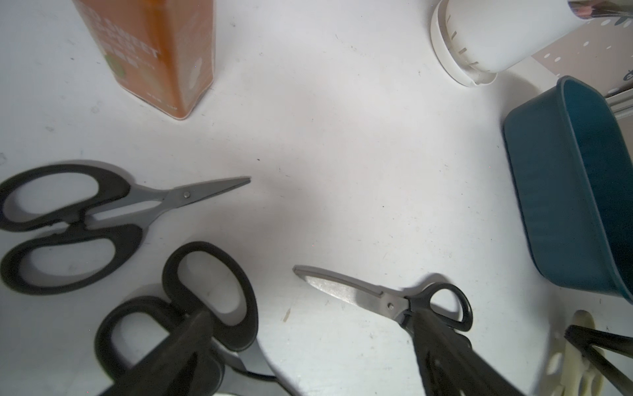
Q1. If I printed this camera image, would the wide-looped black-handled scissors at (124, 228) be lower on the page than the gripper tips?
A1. No.

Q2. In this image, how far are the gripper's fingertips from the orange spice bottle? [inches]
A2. Close to 5.0 in.

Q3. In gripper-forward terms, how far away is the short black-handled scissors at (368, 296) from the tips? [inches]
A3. 2.2 in more.

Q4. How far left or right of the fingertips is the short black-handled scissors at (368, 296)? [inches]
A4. For the short black-handled scissors at (368, 296): 1.6 in right.

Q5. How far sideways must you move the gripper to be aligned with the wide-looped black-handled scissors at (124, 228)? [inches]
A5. 4.0 in left, roughly.

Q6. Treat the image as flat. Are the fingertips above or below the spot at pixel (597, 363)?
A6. In the image, the fingertips are above the spot at pixel (597, 363).

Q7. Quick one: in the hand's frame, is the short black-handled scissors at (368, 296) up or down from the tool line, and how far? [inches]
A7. The TCP, moving up or down in the gripper's own frame to center on the short black-handled scissors at (368, 296), needs to go 2.1 in down.

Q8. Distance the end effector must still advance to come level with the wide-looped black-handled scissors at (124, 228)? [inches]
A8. Close to 1.5 in.

